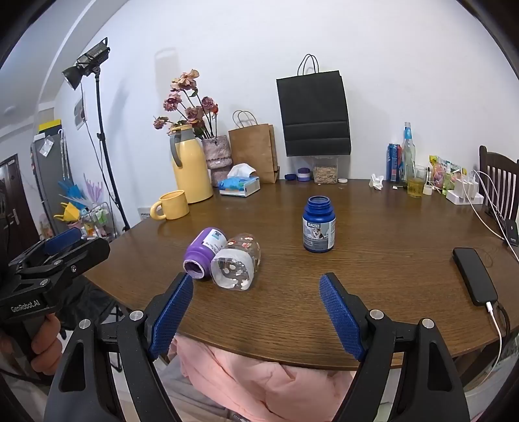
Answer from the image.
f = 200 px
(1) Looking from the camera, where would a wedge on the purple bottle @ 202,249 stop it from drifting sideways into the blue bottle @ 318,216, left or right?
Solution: right
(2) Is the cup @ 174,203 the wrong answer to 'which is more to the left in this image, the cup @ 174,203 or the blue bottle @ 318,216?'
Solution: no
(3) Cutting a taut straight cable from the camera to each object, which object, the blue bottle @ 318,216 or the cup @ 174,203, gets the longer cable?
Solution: the cup
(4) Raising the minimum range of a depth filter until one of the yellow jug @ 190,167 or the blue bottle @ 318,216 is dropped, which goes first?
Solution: the blue bottle
